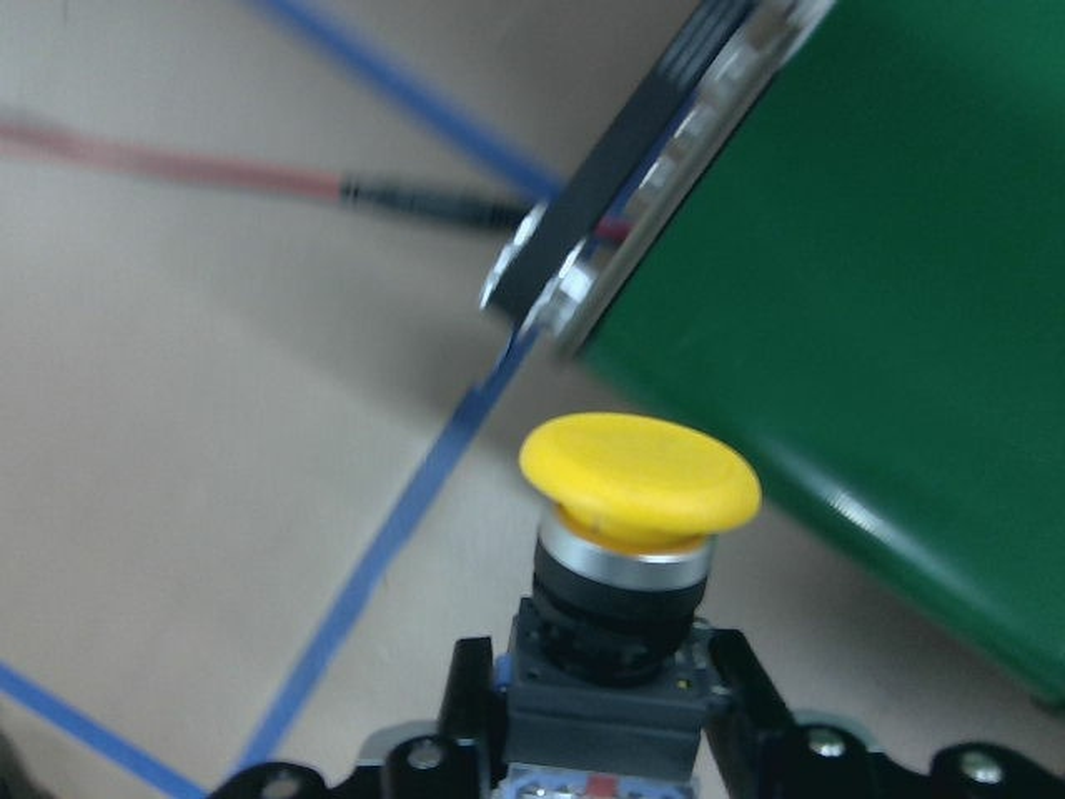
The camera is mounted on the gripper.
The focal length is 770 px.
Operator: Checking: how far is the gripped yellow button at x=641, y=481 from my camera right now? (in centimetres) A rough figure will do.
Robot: 13 centimetres
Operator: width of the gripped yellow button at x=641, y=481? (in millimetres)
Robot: 40 millimetres
